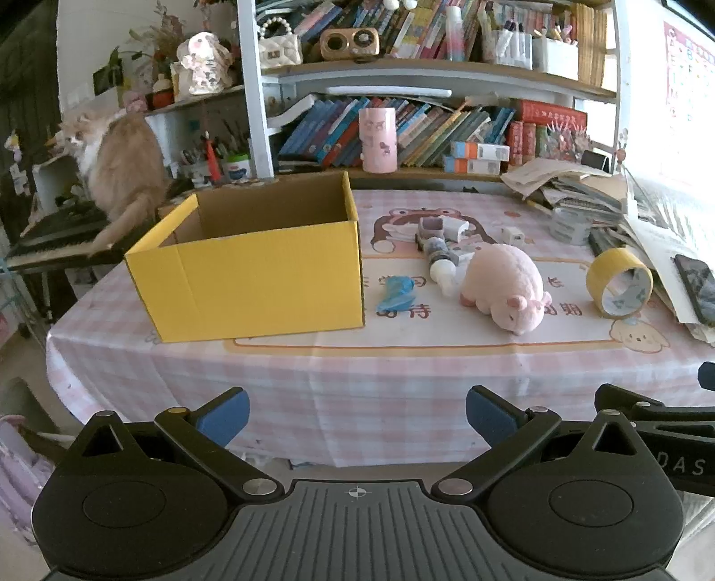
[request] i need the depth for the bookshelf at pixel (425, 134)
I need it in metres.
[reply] 0.776 metres
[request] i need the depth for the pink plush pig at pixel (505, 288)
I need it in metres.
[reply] 0.308 metres
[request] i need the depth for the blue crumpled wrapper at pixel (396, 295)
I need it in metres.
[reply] 0.363 metres
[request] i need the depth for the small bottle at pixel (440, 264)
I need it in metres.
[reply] 0.399 metres
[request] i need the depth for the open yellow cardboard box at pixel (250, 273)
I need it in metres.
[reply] 0.302 metres
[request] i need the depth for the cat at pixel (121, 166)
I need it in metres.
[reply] 0.670 metres
